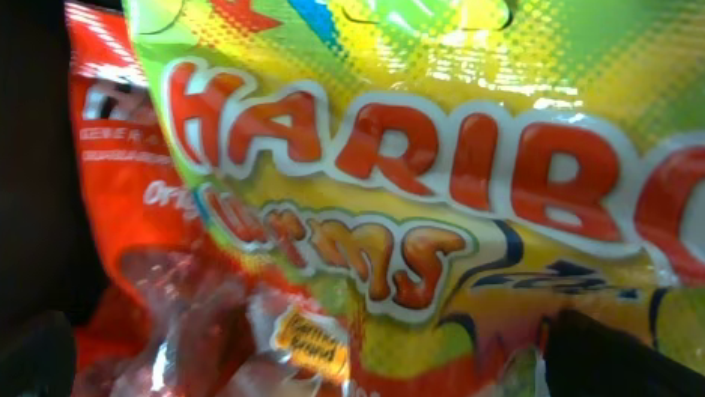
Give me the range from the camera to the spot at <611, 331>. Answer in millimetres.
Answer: approximately 85 mm
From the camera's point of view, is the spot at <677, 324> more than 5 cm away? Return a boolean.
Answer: true
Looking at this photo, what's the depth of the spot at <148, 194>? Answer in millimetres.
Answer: approximately 130 mm
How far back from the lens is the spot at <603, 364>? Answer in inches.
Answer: approximately 3 in
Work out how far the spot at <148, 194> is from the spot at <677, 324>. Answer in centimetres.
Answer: approximately 12 cm
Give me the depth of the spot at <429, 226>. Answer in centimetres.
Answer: approximately 8 cm
